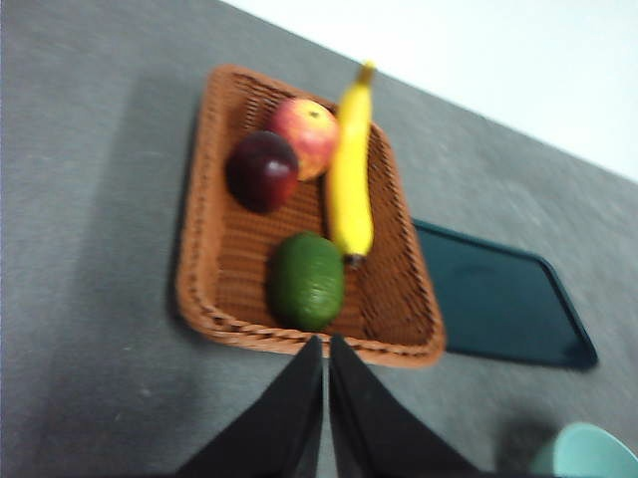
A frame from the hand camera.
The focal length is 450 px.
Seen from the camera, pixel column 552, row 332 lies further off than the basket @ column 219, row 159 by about 14.2 cm.
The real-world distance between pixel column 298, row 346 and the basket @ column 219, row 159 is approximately 17.7 cm.
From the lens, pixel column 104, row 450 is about 24.8 cm away.
